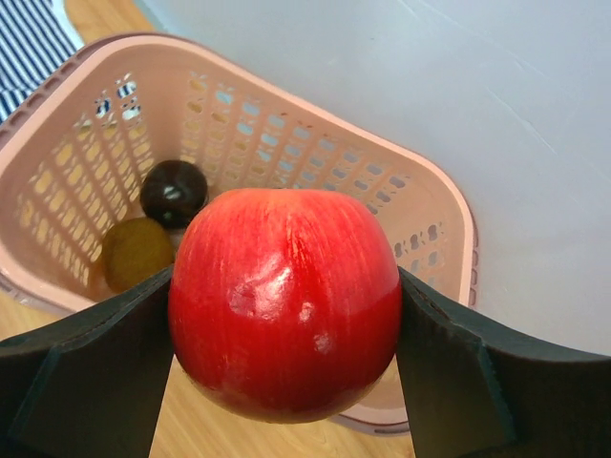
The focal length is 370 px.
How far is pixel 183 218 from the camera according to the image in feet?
1.13

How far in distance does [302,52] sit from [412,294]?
0.974 ft

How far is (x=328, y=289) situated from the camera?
0.315 ft

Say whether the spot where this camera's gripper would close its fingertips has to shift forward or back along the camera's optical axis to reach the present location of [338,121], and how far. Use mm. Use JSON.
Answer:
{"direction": "forward", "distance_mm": 133}

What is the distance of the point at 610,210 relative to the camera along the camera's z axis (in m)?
0.23

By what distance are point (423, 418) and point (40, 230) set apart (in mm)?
240

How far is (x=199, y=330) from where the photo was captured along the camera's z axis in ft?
0.32

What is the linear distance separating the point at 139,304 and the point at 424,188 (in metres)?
0.24

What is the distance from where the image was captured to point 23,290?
0.17 meters

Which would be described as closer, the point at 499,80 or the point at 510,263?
the point at 499,80

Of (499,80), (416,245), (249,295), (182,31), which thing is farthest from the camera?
(182,31)

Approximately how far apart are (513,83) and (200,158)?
0.27 meters

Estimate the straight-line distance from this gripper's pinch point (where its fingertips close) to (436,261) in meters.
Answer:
0.17

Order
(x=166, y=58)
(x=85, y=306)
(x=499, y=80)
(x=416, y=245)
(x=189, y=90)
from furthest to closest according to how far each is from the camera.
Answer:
(x=416, y=245) > (x=189, y=90) > (x=166, y=58) > (x=499, y=80) > (x=85, y=306)

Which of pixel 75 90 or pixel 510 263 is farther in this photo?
pixel 510 263

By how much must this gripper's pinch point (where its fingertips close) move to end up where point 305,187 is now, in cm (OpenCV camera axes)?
(1.0, -5.7, 20.4)

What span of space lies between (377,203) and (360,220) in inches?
9.00

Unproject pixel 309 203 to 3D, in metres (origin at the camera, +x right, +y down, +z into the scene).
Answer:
(0.002, -0.007, 0.110)

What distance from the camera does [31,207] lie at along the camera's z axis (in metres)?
0.21

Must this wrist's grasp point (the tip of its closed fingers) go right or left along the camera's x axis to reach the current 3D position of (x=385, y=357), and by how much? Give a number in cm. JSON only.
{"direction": "right", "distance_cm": 3.1}

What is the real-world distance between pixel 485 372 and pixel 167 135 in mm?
324

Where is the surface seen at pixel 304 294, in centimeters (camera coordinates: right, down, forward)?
(0.0, 1.7, 9.4)

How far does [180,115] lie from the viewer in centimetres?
31.5

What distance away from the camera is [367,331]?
0.10m

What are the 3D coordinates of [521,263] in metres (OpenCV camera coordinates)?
(0.175, 0.030, 0.295)

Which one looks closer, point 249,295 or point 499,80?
point 249,295

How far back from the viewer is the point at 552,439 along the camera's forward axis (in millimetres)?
56
